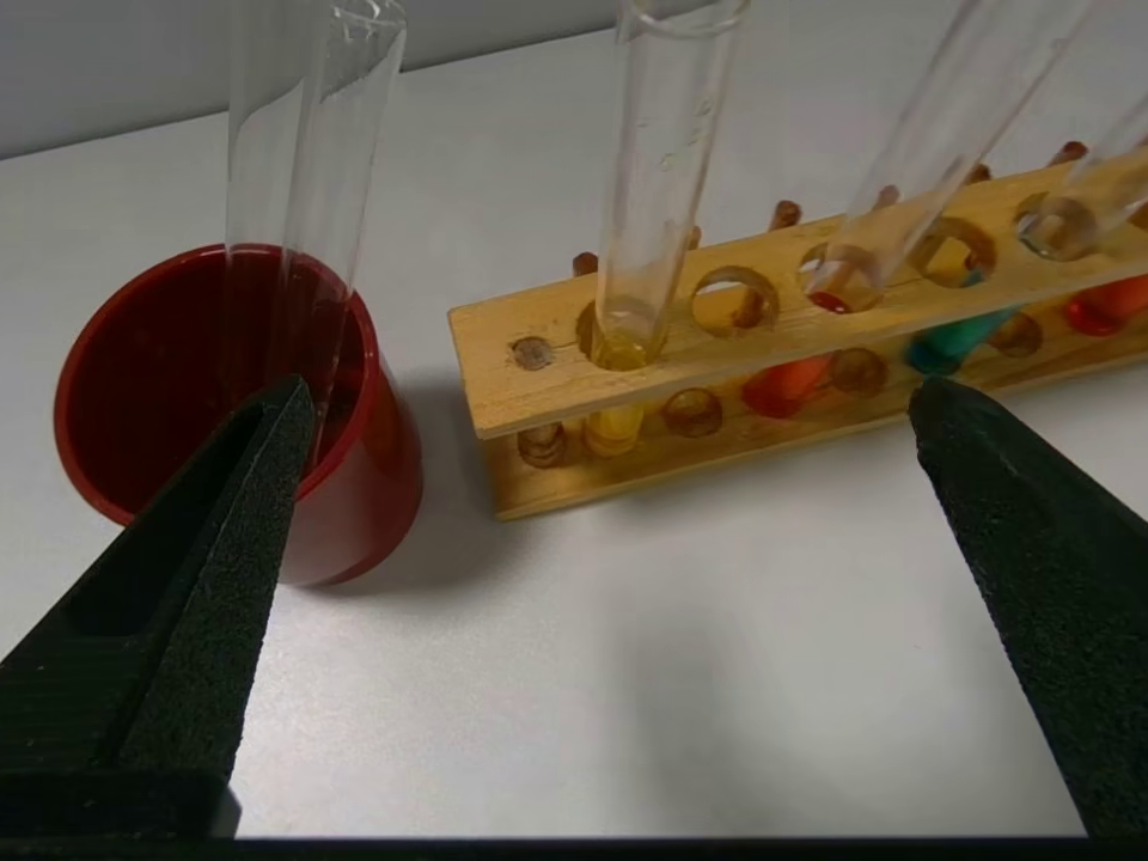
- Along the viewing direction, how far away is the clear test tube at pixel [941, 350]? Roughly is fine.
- 248 millimeters
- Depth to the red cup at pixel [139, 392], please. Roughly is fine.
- 212 millimeters
